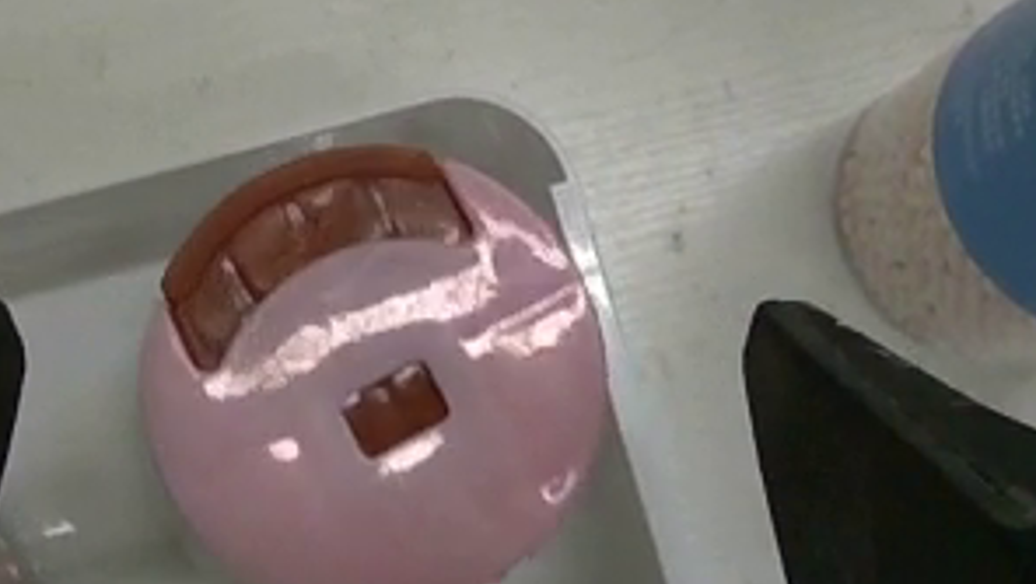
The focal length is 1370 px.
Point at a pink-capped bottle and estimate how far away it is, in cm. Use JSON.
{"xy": [376, 417], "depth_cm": 13.4}
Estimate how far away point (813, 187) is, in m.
0.261
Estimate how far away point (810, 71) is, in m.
0.267
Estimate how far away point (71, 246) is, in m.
0.234
